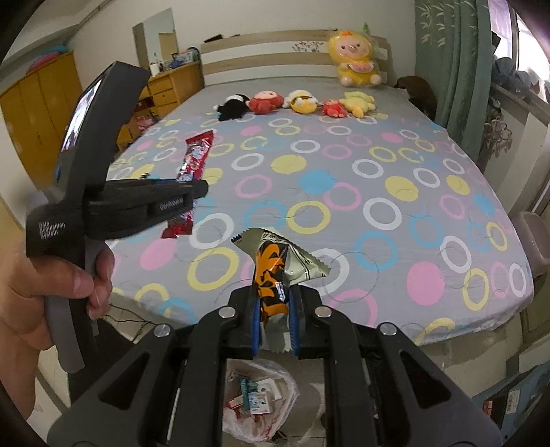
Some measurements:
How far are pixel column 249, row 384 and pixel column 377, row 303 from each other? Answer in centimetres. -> ~53 centimetres
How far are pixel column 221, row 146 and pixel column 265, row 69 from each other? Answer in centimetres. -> ~140 centimetres
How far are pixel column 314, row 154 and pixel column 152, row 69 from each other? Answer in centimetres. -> ~194 centimetres
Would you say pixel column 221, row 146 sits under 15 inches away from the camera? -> no
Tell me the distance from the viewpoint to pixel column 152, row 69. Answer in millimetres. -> ~1380 millimetres
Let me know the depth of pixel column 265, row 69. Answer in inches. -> ~64 inches
